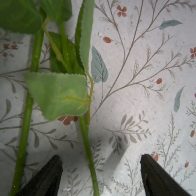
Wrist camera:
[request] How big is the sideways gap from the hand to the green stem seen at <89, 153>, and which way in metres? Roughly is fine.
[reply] 0.01 metres to the left
